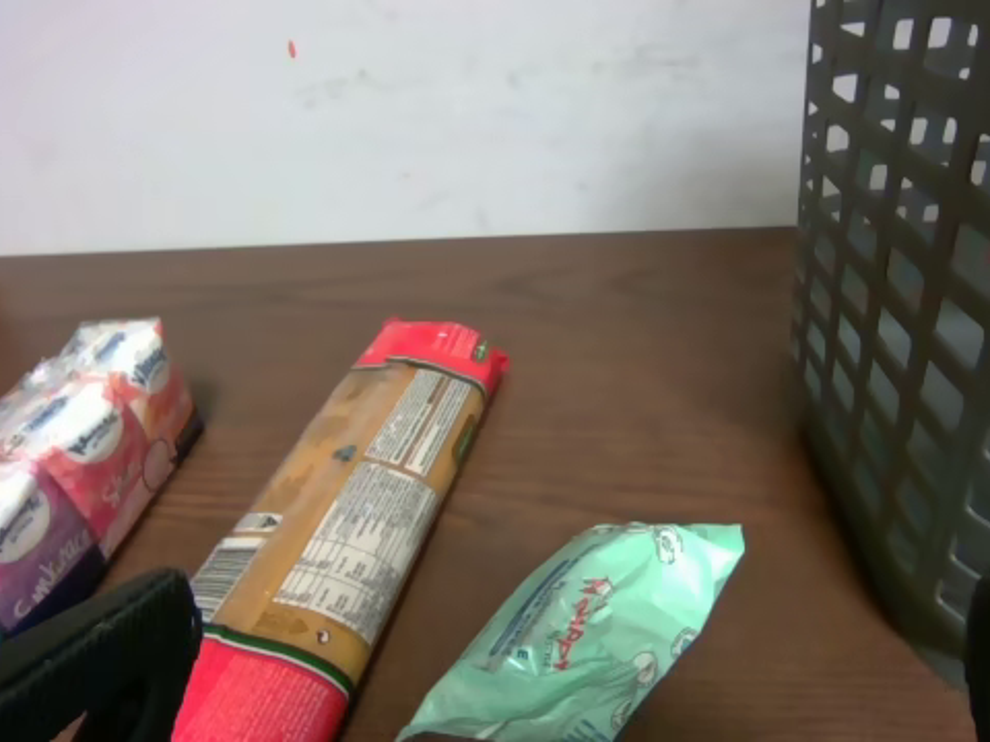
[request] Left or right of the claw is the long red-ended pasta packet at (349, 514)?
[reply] From what I can see, left.
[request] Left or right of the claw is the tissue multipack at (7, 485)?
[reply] From what I can see, left.
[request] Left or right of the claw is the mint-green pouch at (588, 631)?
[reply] From what I can see, right.
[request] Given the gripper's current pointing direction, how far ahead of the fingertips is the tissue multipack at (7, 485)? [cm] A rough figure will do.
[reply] Around 15 cm forward.
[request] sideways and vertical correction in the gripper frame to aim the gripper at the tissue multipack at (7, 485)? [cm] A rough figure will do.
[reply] In the tool frame, pointing the fingers straight at the tissue multipack at (7, 485) calls for a shift of 21 cm left and 9 cm down.
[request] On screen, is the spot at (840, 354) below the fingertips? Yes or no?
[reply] No.
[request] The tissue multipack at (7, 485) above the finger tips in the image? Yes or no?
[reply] Yes.
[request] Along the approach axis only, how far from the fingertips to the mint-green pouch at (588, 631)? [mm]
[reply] Around 91 mm forward.
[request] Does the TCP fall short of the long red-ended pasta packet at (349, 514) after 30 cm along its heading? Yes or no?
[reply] No.
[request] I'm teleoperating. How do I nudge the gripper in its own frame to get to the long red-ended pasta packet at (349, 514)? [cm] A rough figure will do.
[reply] Move 7 cm left, 11 cm down and 17 cm forward.
